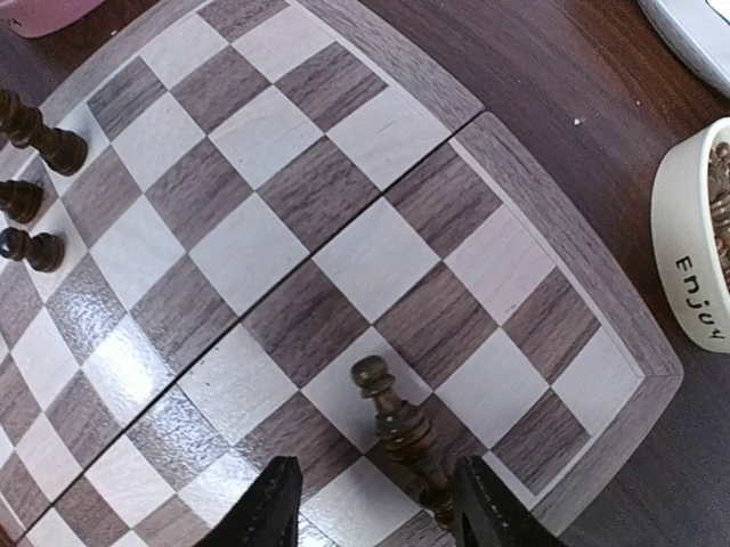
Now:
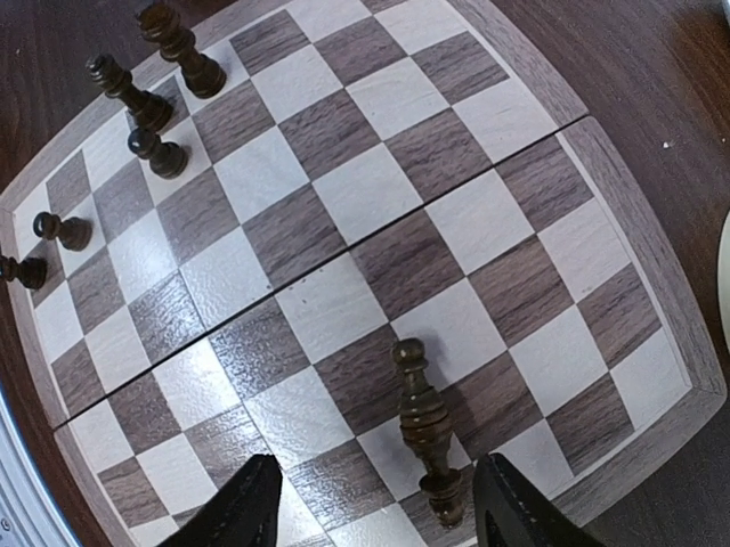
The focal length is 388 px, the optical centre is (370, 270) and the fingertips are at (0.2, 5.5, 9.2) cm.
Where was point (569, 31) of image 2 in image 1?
[454, 16]
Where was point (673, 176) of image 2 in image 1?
[590, 153]
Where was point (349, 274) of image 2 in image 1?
[246, 347]
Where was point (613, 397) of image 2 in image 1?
[560, 410]
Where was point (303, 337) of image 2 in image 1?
[217, 421]
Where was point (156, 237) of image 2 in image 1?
[53, 337]
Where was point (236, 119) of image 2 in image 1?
[103, 193]
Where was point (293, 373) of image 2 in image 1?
[217, 457]
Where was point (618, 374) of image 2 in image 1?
[562, 386]
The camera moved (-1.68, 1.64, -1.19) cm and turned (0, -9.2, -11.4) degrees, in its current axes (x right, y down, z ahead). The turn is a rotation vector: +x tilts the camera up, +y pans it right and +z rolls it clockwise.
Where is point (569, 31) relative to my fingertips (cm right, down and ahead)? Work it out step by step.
Match in image 1: (454, 16)
Lens distortion: too large to triangulate
Estimated depth ≈ 16.6 cm
Right of the camera ≈ 11.0 cm
Down from the camera ≈ -13.2 cm
Offset = (right, down, depth) − fingertips = (11.0, -13.2, 16.6) − (0.2, 5.5, 9.2) = (10.8, -18.7, 7.4) cm
Between the fingers? no
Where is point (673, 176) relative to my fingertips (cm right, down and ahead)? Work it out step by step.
Match in image 1: (590, 153)
Lens distortion: too large to triangulate
Estimated depth ≈ 15.3 cm
Right of the camera ≈ 15.6 cm
Down from the camera ≈ -4.9 cm
Offset = (right, down, depth) − fingertips = (15.6, -4.9, 15.3) − (0.2, 5.5, 9.2) = (15.4, -10.4, 6.1) cm
Between the fingers? no
